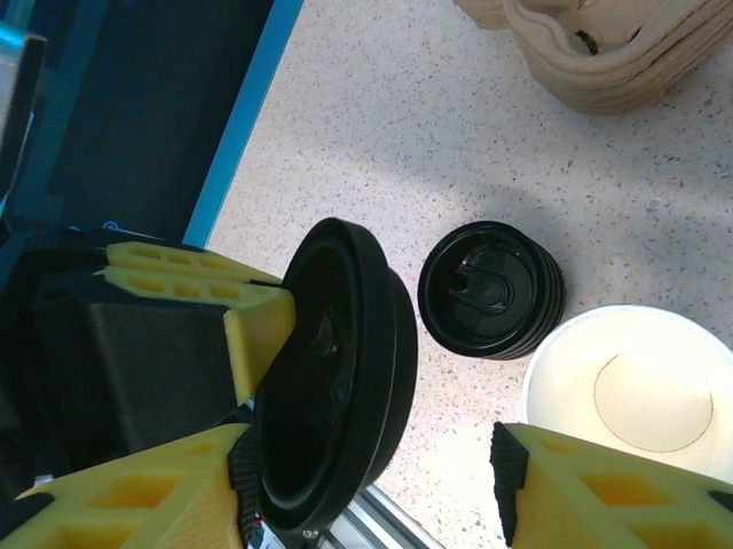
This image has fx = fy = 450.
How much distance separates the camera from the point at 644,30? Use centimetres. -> About 22.3 centimetres
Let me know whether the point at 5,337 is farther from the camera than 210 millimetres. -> No
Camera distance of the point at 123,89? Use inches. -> About 20.5 inches
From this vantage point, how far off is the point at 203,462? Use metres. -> About 0.073 metres
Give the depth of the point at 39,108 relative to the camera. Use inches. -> About 18.6 inches
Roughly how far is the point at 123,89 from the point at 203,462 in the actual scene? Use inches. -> About 22.7 inches
